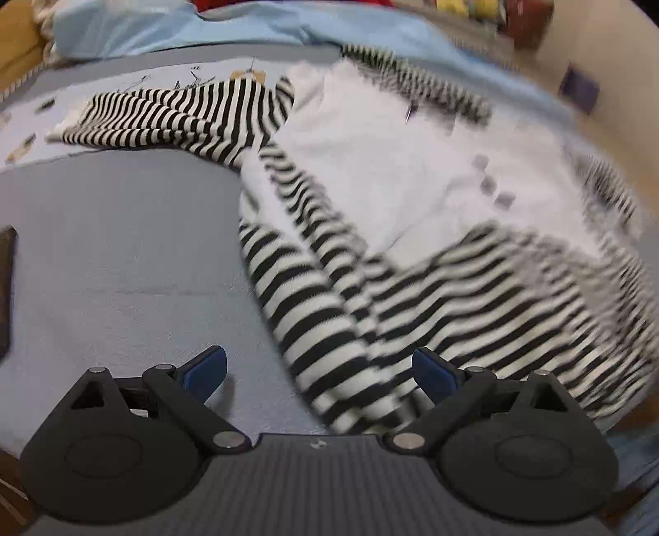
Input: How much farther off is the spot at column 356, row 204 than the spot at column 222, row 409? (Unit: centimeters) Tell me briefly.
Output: Roughly 8.5 cm.
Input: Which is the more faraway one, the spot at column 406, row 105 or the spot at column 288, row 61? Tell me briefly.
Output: The spot at column 288, row 61, by depth.
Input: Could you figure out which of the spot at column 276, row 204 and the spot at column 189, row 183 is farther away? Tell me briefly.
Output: The spot at column 189, row 183, by depth.
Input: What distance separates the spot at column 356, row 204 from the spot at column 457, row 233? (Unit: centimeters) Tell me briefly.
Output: Roughly 9.3 cm in a straight line.
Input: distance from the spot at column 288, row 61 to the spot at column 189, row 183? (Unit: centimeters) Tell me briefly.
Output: Just about 42.5 cm.
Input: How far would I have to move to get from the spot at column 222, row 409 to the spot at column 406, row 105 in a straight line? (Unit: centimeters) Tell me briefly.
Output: That's roughly 48.4 cm.
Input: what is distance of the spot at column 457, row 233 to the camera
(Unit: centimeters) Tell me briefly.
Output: Depth: 25.0 cm.
